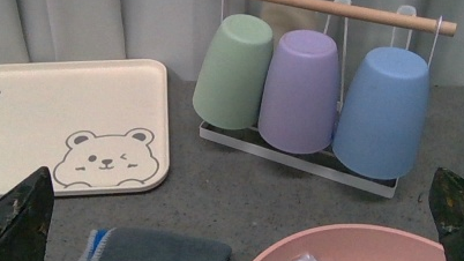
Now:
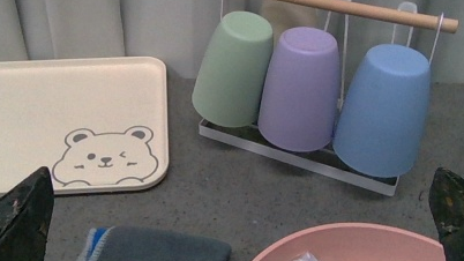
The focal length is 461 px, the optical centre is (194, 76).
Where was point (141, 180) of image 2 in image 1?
[142, 182]
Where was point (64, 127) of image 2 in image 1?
[65, 129]
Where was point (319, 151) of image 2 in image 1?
[318, 154]
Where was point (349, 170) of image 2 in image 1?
[348, 172]
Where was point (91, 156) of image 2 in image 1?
[92, 158]
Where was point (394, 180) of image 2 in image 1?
[393, 182]
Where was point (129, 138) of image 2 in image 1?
[130, 140]
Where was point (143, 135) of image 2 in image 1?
[144, 137]
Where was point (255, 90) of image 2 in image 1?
[255, 92]
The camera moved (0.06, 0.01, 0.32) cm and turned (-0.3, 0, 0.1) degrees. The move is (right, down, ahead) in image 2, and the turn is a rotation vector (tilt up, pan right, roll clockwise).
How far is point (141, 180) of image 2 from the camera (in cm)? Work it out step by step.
In image 1: (142, 182)
Lens distortion: small
Without the rotation = (142, 182) rotated by (0.3, 0, -0.1) degrees = (142, 180)
Shift in x = 142 - 141 = 1 px, too small to triangulate
Depth ≈ 49.2 cm
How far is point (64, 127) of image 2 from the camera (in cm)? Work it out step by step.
In image 1: (65, 129)
Lens distortion: small
Without the rotation = (65, 129) rotated by (0.3, 0, -0.1) degrees = (65, 127)
Shift in x = 65 - 64 = 1 px, too small to triangulate
Depth ≈ 57.4 cm
